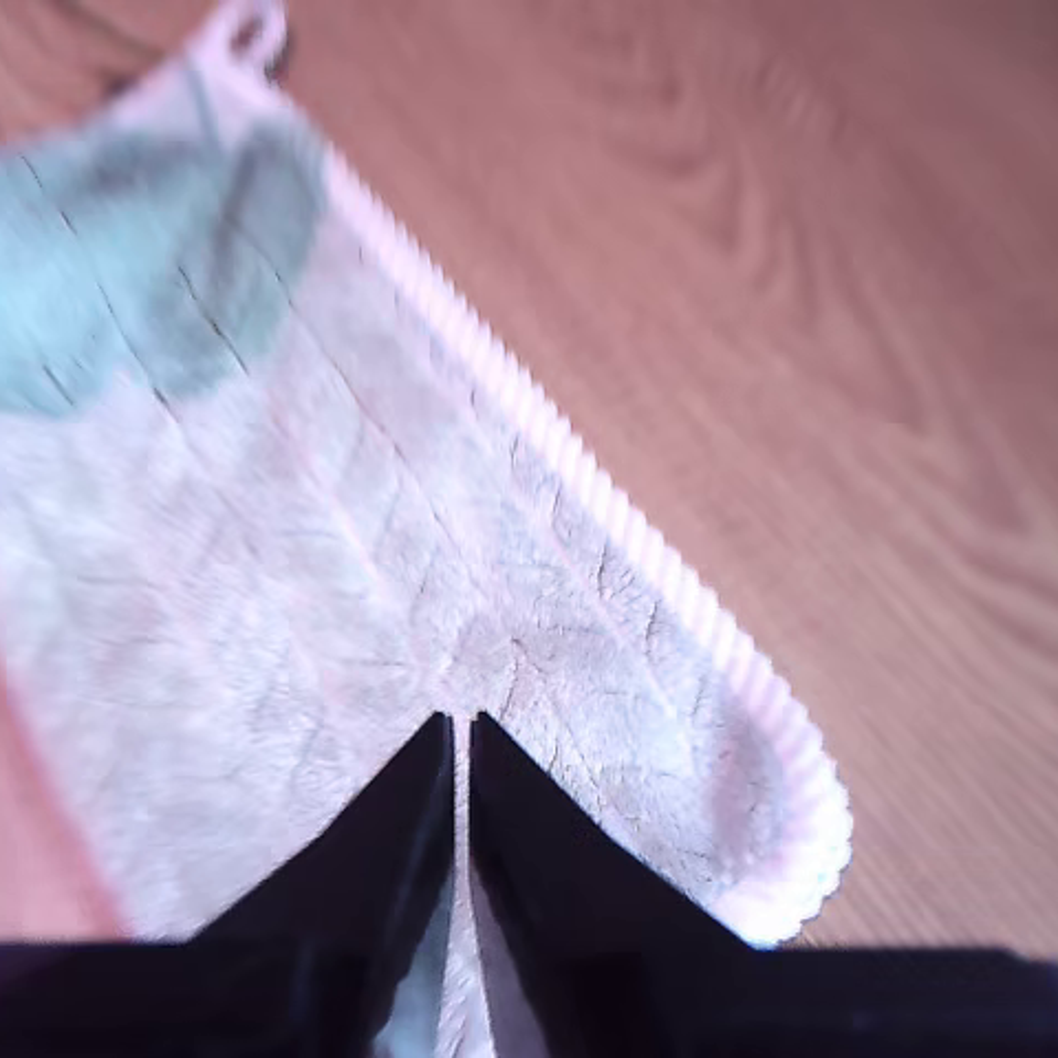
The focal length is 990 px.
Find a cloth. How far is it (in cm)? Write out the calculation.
Location: (256, 505)
Edge pixels: (19, 710), (565, 426)
Apparent size = sqrt((565 - 19)**2 + (710 - 426)**2) = 615 px
Actual size ~ 14.7 cm
Distance from the camera = focal length * actual size / apparent size = 990 * 14.7 / 615 = 23.7 cm
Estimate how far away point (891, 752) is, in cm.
22.5
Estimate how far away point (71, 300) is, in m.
0.270
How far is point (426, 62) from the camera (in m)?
0.323
